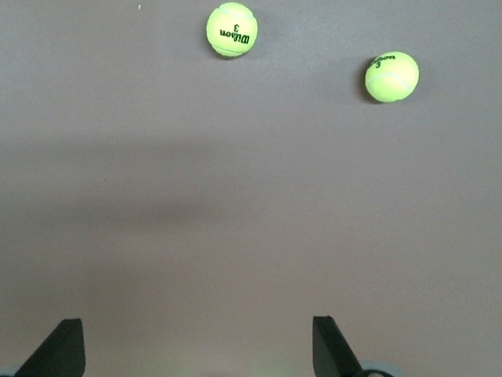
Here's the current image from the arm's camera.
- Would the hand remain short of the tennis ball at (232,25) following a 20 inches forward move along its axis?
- no
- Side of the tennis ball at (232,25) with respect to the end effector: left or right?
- right
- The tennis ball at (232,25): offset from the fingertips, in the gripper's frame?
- right by 1.0 inches; up by 8.7 inches; forward by 14.2 inches
